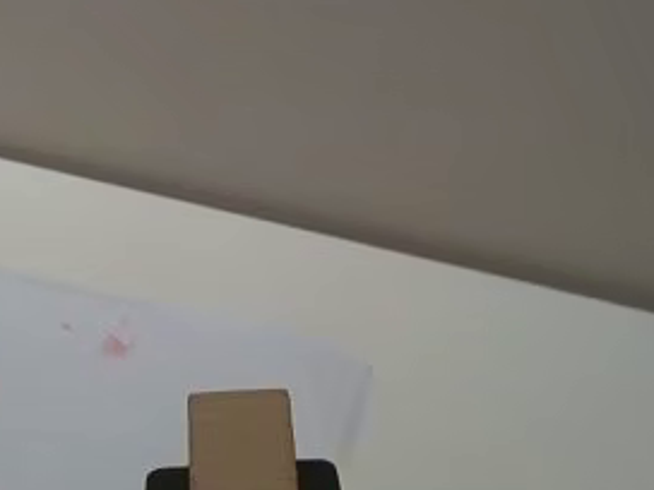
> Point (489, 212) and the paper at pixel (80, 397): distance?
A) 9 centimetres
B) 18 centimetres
B
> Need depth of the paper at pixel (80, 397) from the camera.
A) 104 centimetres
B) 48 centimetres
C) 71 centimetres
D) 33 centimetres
D
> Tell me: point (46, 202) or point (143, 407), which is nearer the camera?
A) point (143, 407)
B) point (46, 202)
A
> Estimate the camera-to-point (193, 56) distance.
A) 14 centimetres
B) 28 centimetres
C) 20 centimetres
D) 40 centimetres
D
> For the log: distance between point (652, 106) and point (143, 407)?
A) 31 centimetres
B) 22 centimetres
B
